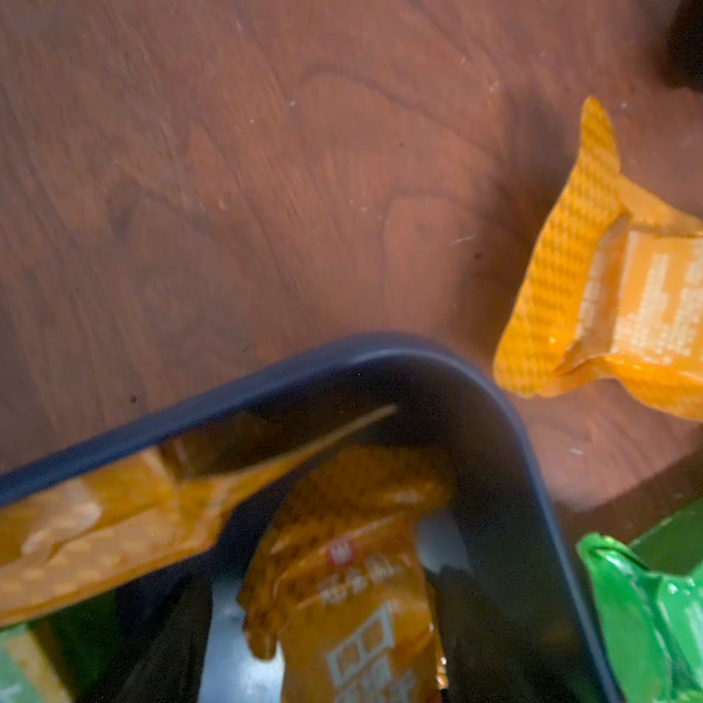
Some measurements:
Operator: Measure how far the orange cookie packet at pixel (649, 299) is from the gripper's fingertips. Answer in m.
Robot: 0.121 m
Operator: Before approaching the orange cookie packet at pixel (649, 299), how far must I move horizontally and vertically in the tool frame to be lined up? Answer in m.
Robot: right by 0.097 m; up by 0.050 m
